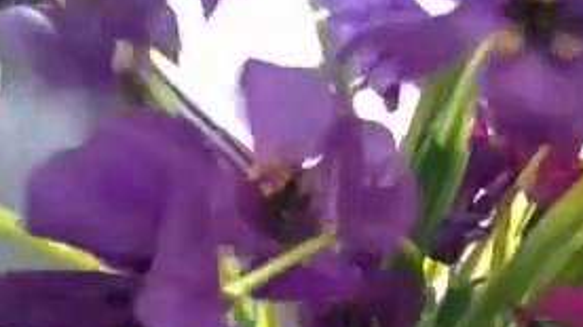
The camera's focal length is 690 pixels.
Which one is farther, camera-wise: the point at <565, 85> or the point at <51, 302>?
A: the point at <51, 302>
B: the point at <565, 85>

B

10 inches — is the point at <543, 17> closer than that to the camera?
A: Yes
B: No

A

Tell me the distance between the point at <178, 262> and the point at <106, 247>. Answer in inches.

0.3 inches

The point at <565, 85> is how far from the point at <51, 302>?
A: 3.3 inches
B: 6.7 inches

A

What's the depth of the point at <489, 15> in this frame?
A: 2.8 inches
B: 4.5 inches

B

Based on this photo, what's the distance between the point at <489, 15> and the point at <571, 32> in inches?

0.5 inches

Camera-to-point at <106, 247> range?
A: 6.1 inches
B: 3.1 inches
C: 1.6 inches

B

